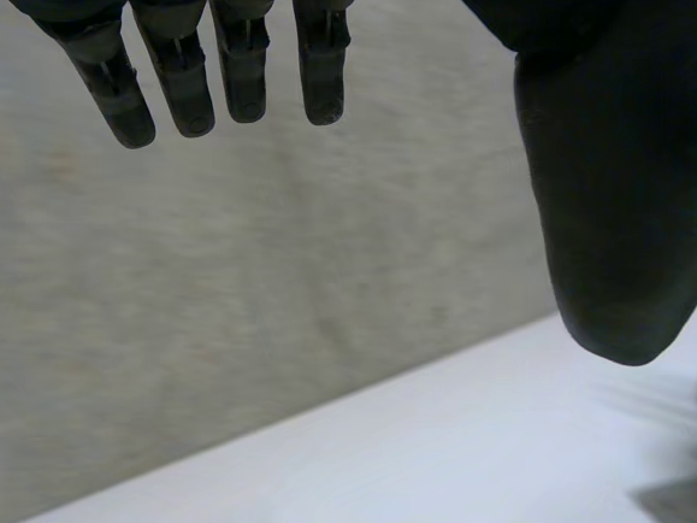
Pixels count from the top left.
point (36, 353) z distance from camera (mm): 561
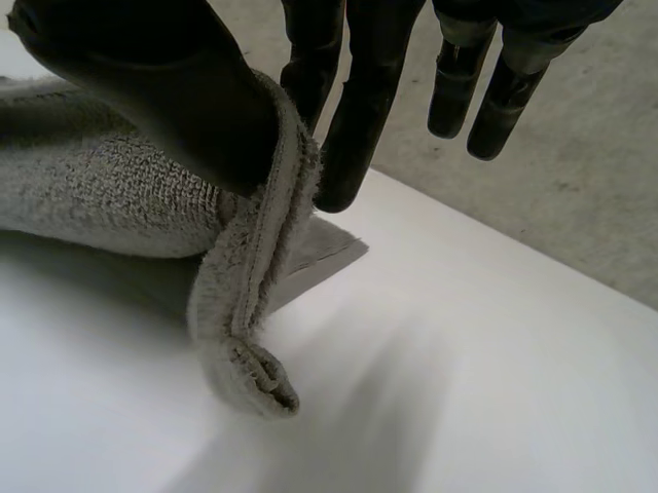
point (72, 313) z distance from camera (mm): 290
